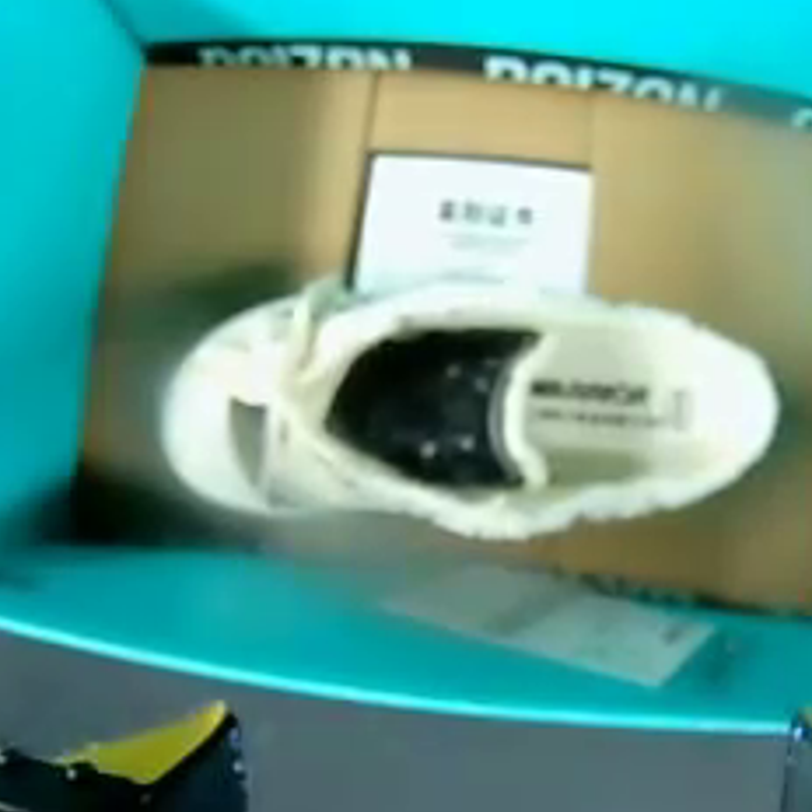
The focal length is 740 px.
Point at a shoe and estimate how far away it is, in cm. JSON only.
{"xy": [474, 407], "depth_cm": 26.0}
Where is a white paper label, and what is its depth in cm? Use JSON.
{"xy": [442, 215], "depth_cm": 34.0}
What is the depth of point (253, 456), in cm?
28.4
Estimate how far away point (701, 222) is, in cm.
33.8
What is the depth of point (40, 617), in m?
0.201
